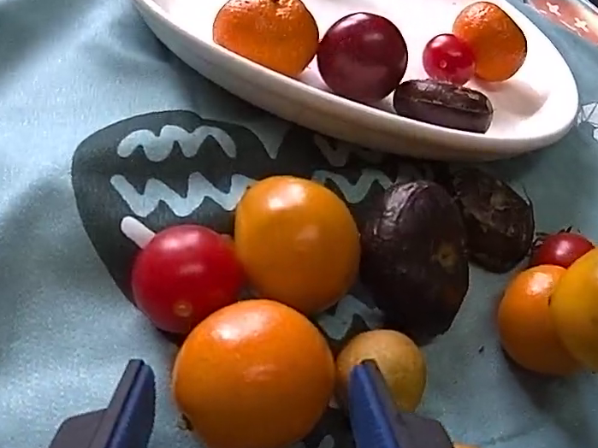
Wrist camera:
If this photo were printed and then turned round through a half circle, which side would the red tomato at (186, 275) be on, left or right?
Right.
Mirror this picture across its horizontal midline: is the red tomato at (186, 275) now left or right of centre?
Left.
